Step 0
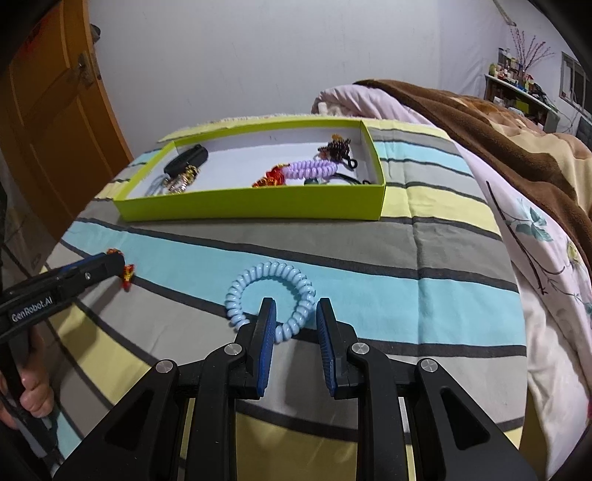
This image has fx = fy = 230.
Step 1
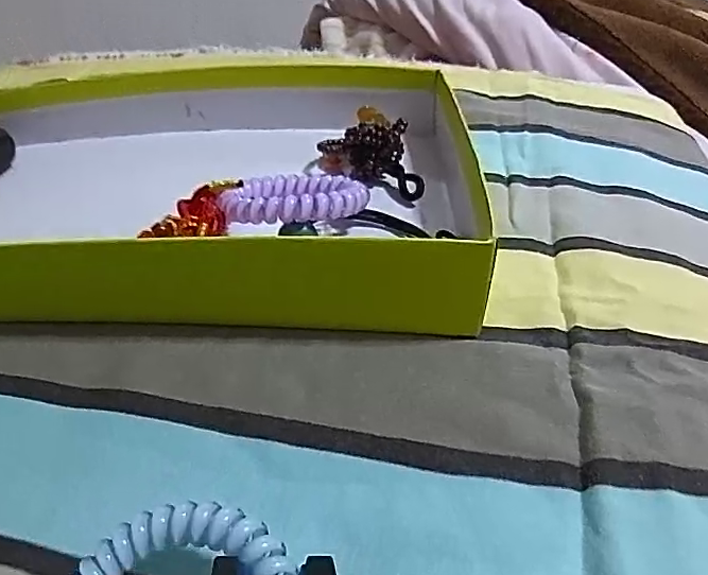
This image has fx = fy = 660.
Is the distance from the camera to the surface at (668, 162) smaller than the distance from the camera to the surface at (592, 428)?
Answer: no
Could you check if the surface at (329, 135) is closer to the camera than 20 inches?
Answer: yes
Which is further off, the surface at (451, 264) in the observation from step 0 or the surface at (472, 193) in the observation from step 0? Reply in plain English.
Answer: Ranking the surface at (451, 264) in the observation from step 0 and the surface at (472, 193) in the observation from step 0 by depth, the farther comes out as the surface at (472, 193) in the observation from step 0.
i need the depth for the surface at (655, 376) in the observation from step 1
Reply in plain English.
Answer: The range from the camera to the surface at (655, 376) in the observation from step 1 is 7.0 inches.
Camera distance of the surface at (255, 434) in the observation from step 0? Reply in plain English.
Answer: Measured from the camera, the surface at (255, 434) in the observation from step 0 is 3.4 inches away.
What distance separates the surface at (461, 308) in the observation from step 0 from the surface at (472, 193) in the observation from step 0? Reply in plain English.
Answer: Taking depth into account, the surface at (461, 308) in the observation from step 0 and the surface at (472, 193) in the observation from step 0 are 5.5 inches apart.
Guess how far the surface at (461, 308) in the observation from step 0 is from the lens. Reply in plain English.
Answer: The camera sees the surface at (461, 308) in the observation from step 0 at a depth of 4.4 inches.
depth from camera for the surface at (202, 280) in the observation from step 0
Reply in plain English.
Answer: The z-distance from the camera to the surface at (202, 280) in the observation from step 0 is 6.1 inches.
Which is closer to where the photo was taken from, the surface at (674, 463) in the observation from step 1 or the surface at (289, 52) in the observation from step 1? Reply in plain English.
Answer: Between the surface at (289, 52) in the observation from step 1 and the surface at (674, 463) in the observation from step 1, the nearer to the camera turns out to be the surface at (674, 463) in the observation from step 1.
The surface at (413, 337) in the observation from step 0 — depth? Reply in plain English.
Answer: The z-distance from the camera to the surface at (413, 337) in the observation from step 0 is 4.3 inches.
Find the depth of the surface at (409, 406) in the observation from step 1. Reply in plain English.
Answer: The photo places the surface at (409, 406) in the observation from step 1 at a depth of 6.7 inches.
